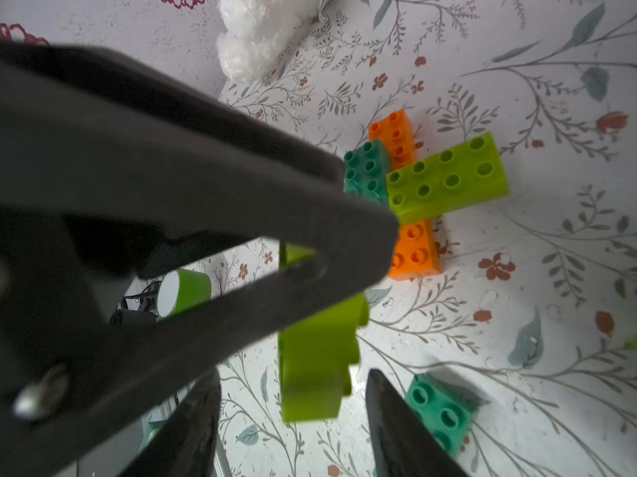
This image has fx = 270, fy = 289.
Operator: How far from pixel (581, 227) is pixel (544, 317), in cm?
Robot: 5.0
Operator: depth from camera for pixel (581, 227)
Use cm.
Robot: 16.0
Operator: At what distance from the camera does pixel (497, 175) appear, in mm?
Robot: 154
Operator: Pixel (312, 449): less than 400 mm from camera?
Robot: Yes.
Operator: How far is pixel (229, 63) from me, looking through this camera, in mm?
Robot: 363
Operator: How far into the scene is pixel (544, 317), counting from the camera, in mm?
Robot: 159
